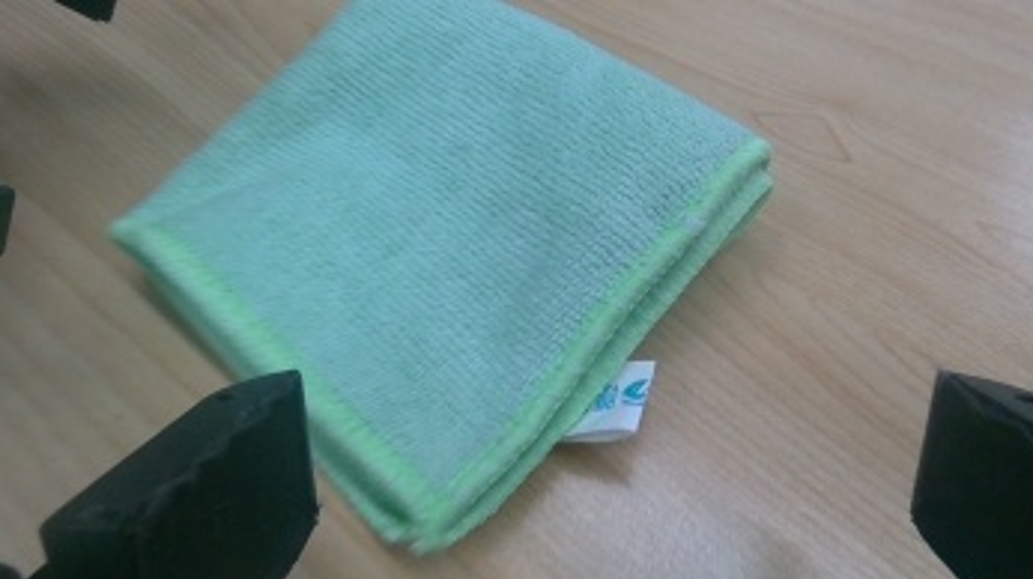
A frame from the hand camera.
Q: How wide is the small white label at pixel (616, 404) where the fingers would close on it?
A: 0.011 m.
